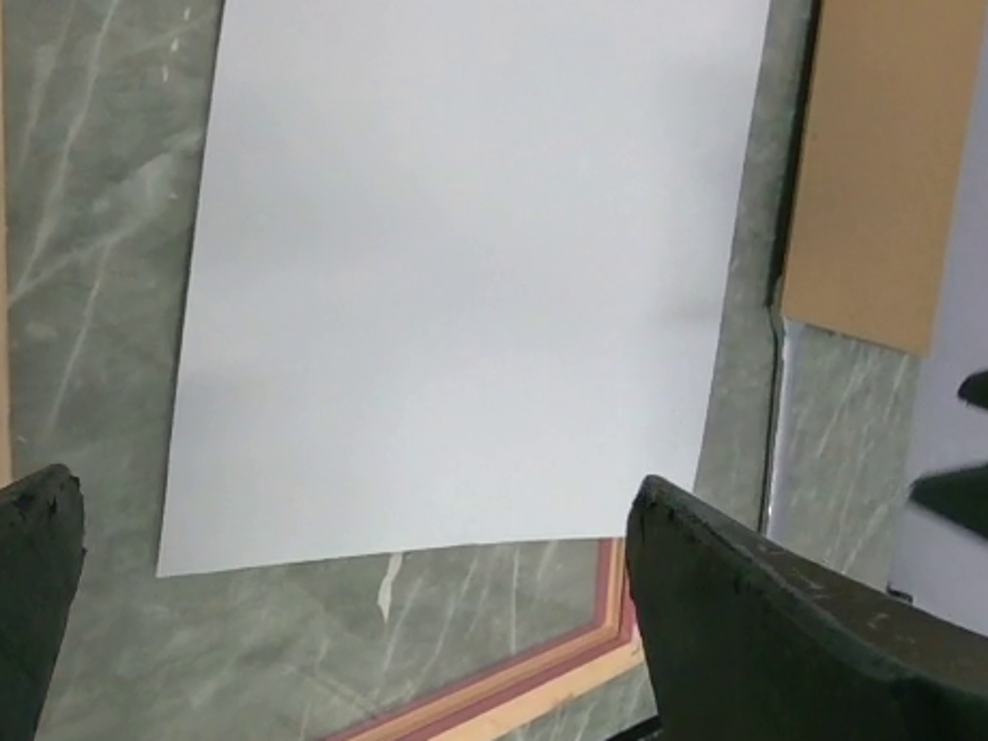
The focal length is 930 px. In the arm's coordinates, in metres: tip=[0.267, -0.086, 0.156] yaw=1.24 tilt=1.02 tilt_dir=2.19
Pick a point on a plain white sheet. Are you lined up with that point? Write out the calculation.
Plain white sheet: at (497, 9)
Going straight down, the gripper lands at: (7, 393)
Error right in the image ≈ 0.195 m
Error up in the image ≈ 0.137 m
Image right, in the arm's axes = (cos(yaw), sin(yaw)) = (cos(1.24), sin(1.24)) = (0.325, 0.946)
Image up, in the arm's axes = (-sin(yaw), cos(yaw)) = (-0.946, 0.325)
Move = error right × image right + error up × image up = 0.195 × (0.325, 0.946) + 0.137 × (-0.946, 0.325) = (-0.066, 0.229) m
Goal = tip + move = (0.267, -0.086) + (-0.066, 0.229) = (0.201, 0.143) m
Distance to move = √((-0.066)² + 0.229²) = 0.238 m
Lined up (within 0.02 m)? 0.238 ≥ 0.02, so no
